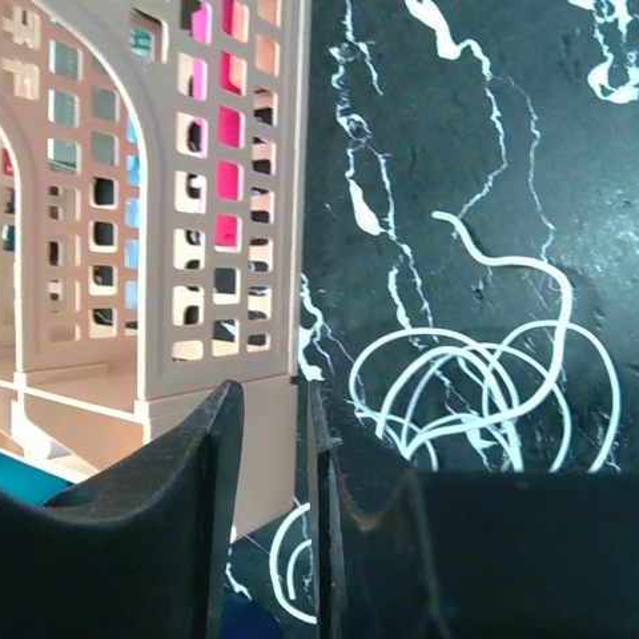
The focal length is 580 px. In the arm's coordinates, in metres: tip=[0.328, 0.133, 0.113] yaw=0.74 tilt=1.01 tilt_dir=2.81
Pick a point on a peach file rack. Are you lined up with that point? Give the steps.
Peach file rack: pixel (123, 293)
Spot straight below the gripper: (433, 360)
Offset right in the picture: about -0.146 m
Offset up in the picture: about 0.029 m
Picture right, in the arm's axes = (cos(yaw), sin(yaw)) = (cos(0.74), sin(0.74)) = (0.738, 0.674)
Picture up, in the arm's axes = (-sin(yaw), cos(yaw)) = (-0.674, 0.738)
Move = offset right * picture right + offset up * picture up = -0.146 * (0.738, 0.674) + 0.029 * (-0.674, 0.738) = (-0.127, -0.077) m
Target = tip + move = (0.328, 0.133) + (-0.127, -0.077) = (0.201, 0.056) m
Distance to move = sqrt((-0.127)^2 + (-0.077)^2) = 0.149 m
Lined up (within 0.02 m)? 0.149 >= 0.02, so no
